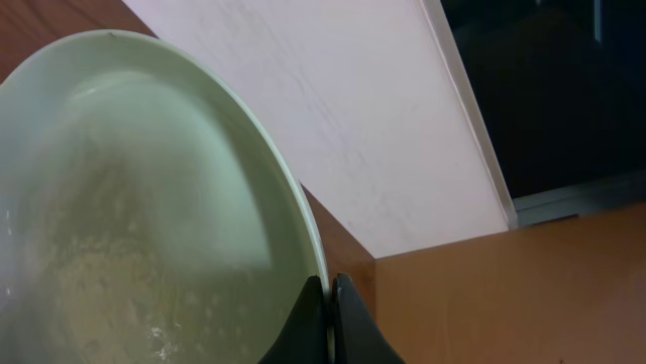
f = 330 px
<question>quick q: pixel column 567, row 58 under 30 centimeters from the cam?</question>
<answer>No</answer>
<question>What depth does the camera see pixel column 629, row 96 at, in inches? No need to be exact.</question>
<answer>Maybe 23 inches.</answer>
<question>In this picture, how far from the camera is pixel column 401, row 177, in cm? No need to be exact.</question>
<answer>Roughly 70 centimeters from the viewpoint.</answer>
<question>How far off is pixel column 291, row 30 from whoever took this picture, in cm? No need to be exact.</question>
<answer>Somewhere near 48 centimeters.</answer>
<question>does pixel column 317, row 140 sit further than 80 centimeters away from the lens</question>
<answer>No</answer>
